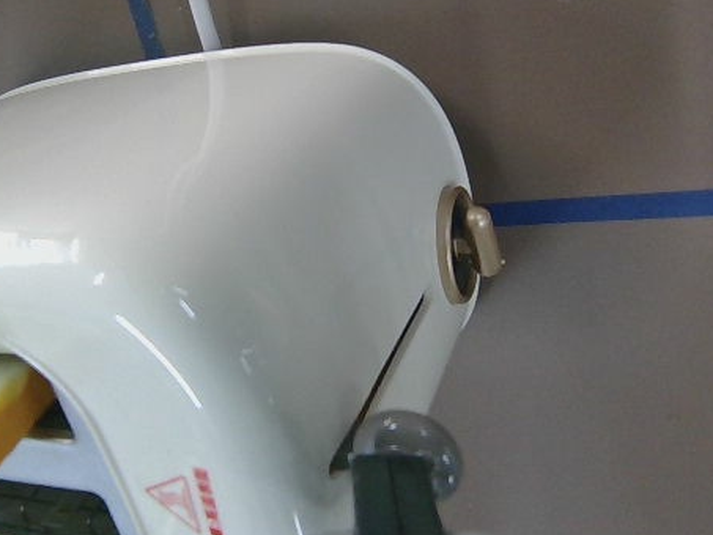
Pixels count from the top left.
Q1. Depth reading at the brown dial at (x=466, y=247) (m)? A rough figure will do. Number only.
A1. 0.24

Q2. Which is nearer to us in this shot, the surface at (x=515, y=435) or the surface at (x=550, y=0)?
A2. surface at (x=550, y=0)

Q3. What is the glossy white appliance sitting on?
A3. a brownish-grey surface

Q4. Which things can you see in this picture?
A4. white appliance, bronze knob, blue strips, white cord, red warning mark, orange-yellow object, dark gripper, clear rounded piece

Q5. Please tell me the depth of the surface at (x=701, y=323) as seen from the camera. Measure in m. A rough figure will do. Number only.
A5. 0.28

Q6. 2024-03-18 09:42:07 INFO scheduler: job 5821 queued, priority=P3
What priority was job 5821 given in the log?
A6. P3

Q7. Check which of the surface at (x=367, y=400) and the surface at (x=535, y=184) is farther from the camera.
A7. surface at (x=535, y=184)

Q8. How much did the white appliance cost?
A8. I can't tell its price from the photo.

